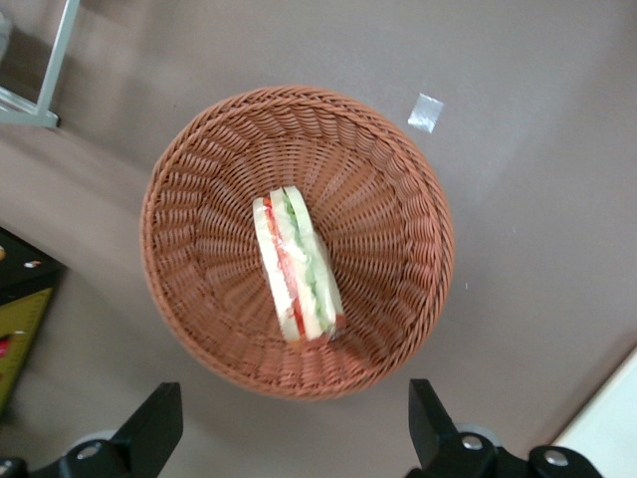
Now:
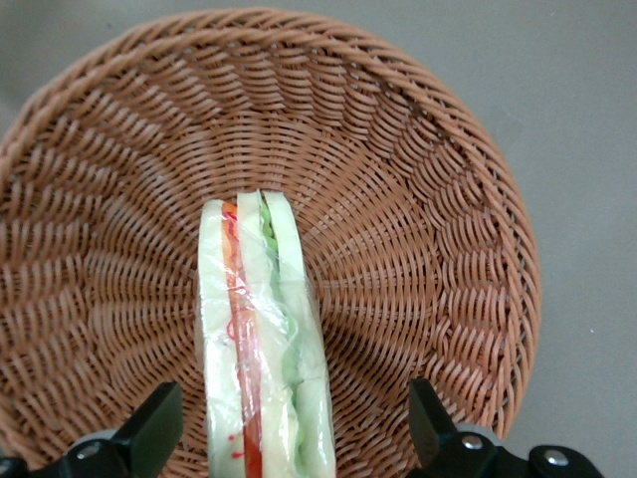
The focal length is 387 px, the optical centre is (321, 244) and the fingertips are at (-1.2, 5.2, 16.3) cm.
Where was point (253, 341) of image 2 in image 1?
[290, 268]
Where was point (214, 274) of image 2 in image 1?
[266, 239]
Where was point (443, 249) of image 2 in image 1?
[400, 198]
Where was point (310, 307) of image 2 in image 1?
[316, 247]
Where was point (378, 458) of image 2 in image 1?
[384, 329]
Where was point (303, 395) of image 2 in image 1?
[317, 288]
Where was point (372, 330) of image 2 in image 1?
[366, 254]
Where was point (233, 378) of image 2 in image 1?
[284, 286]
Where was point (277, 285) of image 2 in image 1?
[299, 239]
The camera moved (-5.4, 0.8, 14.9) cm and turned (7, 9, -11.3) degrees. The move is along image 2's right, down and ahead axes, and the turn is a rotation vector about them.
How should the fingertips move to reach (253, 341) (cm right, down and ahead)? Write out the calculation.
In image 1: (290, 268)
Lens distortion: small
Without the rotation = (290, 268) rotated by (-7, -9, 11.3) degrees = (218, 304)
Shift in y = 304 - 341 = -37 px
Pixels from centre = 304 - 244 = 60 px
Depth = (focal length * move down - pixels from centre * move ahead) / shift = (387 * 0.8 - 60 * 14.9) / (-37) = (309.6 - 894) / (-37) = -584.4 / (-37) = 15.8 cm
Right of the camera = (x - centre x) * depth / focal length = (253 - 321) * 15.8 / 387 = -2.8 cm
Down from the camera = (y - centre y) * depth / focal length = (341 - 244) * 15.8 / 387 = 4.0 cm
Offset = (right, down, depth) - fingertips = (-2.8, 4.0, 15.8) - (-1.2, 5.2, 16.3) = (-1.6, -1.2, -0.5) cm
Would closing now pinch that exact spot? maybe
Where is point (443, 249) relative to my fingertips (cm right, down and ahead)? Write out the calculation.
In image 1: (400, 198)
Lens distortion: small
Without the rotation = (400, 198) rotated by (-7, -9, 11.3) degrees = (341, 256)
Shift in x = 341 - 443 = -102 px
Pixels from centre = 341 - 321 = 20 px
Depth = (focal length * move right - pixels from centre * move ahead) / shift = (387 * (-5.4) - 20 * 14.9) / (-102) = (-2089.8 - 298) / (-102) = -2387.8 / (-102) = 23.4 cm
Right of the camera = (x - centre x) * depth / focal length = (443 - 321) * 23.4 / 387 = 7.4 cm
Down from the camera = (y - centre y) * depth / focal length = (249 - 244) * 23.4 / 387 = 0.3 cm
Offset = (right, down, depth) - fingertips = (7.4, 0.3, 23.4) - (-1.2, 5.2, 16.3) = (8.6, -4.9, 7.1) cm
Would closing now pinch that exact spot? no
